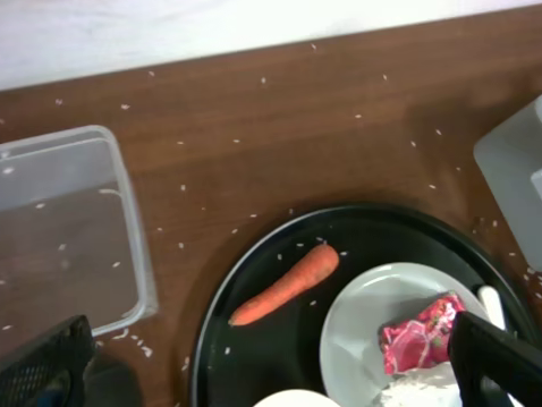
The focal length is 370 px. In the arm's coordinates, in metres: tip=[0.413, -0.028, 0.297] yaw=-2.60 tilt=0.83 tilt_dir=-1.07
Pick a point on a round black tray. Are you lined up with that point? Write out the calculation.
Round black tray: pixel (254, 359)
Where the gripper would land, going straight down: (259, 344)
Gap right in the image ≈ -0.005 m
Gap up in the image ≈ -0.014 m
Image right, in the arm's axes = (cos(yaw), sin(yaw)) = (cos(-2.60), sin(-2.60)) = (-0.857, -0.516)
Image up, in the arm's axes = (-sin(yaw), cos(yaw)) = (0.516, -0.857)
Move = gap right * image right + gap up * image up = -0.005 * (-0.857, -0.516) + (-0.014) * (0.516, -0.857) = (-0.003, 0.015) m
Goal = tip + move = (0.413, -0.028) + (-0.003, 0.015) = (0.410, -0.013) m
Distance to move = sqrt((-0.003)^2 + 0.015^2) = 0.015 m
Lined up (within 0.02 m)? 0.015 < 0.02, so yes
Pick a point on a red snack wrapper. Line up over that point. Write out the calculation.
Red snack wrapper: pixel (413, 339)
Where the gripper would land, going straight down: (259, 344)
Gap right in the image ≈ 0.147 m
Gap up in the image ≈ 0.005 m
Image right, in the arm's axes = (cos(yaw), sin(yaw)) = (cos(-2.60), sin(-2.60)) = (-0.857, -0.516)
Image up, in the arm's axes = (-sin(yaw), cos(yaw)) = (0.516, -0.857)
Move = gap right * image right + gap up * image up = 0.147 * (-0.857, -0.516) + 0.005 * (0.516, -0.857) = (-0.123, -0.080) m
Goal = tip + move = (0.413, -0.028) + (-0.123, -0.080) = (0.290, -0.108) m
Distance to move = sqrt((-0.123)^2 + (-0.080)^2) = 0.147 m
Lined up before moving (within 0.02 m)? 0.147 >= 0.02, so no
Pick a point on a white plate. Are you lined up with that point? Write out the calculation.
White plate: pixel (392, 291)
Where the gripper would land, going straight down: (259, 344)
Gap right in the image ≈ 0.142 m
Gap up in the image ≈ 0.054 m
Image right, in the arm's axes = (cos(yaw), sin(yaw)) = (cos(-2.60), sin(-2.60)) = (-0.857, -0.516)
Image up, in the arm's axes = (-sin(yaw), cos(yaw)) = (0.516, -0.857)
Move = gap right * image right + gap up * image up = 0.142 * (-0.857, -0.516) + 0.054 * (0.516, -0.857) = (-0.094, -0.120) m
Goal = tip + move = (0.413, -0.028) + (-0.094, -0.120) = (0.319, -0.148) m
Distance to move = sqrt((-0.094)^2 + (-0.120)^2) = 0.152 m
Lined up (within 0.02 m)? 0.152 >= 0.02, so no
